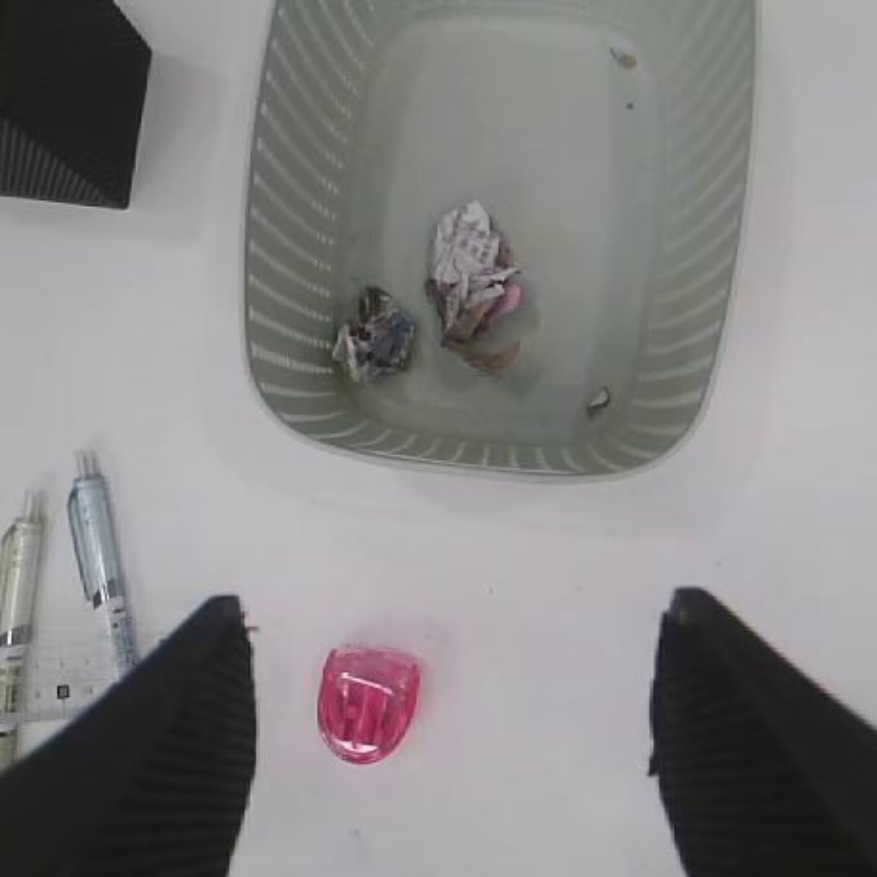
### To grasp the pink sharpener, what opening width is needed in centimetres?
3.9 cm

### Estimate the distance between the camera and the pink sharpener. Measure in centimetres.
35.7 cm

